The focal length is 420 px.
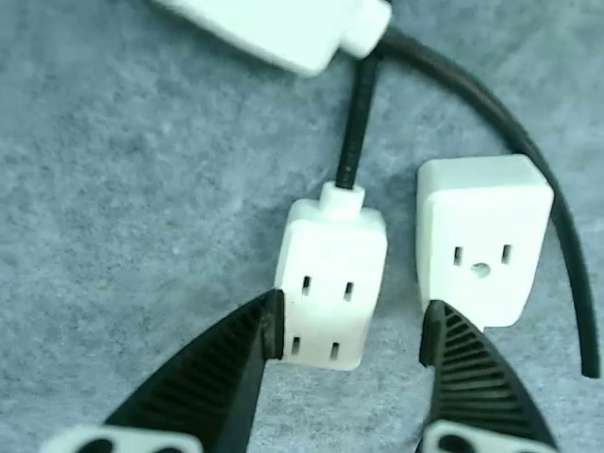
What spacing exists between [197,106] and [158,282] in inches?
2.27

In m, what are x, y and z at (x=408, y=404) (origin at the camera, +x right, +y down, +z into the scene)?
(0.035, 0.065, 0.157)

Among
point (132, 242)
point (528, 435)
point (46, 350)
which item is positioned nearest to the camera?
point (528, 435)

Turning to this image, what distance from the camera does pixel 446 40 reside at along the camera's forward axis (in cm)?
9.2

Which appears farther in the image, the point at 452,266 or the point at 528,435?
the point at 452,266

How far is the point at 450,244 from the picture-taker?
0.360 ft

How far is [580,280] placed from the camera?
0.124 meters

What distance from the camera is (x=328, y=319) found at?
0.126 meters

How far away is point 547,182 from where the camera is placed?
0.109 m

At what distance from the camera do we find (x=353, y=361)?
0.133m

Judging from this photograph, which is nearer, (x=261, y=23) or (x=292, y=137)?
(x=261, y=23)

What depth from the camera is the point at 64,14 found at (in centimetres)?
8.9

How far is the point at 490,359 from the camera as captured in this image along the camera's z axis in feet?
0.310

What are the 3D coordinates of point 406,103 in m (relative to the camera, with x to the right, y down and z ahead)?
(0.022, -0.029, 0.100)

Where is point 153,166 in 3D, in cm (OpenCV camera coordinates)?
(-4.1, -1.5, 10.9)

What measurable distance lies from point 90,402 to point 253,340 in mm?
113

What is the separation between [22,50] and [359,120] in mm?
76

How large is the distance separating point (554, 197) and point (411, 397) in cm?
8.7

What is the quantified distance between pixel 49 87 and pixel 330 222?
0.073 meters

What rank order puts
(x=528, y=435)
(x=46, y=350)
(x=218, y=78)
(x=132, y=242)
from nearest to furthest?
(x=528, y=435)
(x=218, y=78)
(x=132, y=242)
(x=46, y=350)

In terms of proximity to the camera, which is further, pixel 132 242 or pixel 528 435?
pixel 132 242

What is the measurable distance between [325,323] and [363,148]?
5.3cm

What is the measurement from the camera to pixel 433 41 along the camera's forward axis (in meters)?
0.093
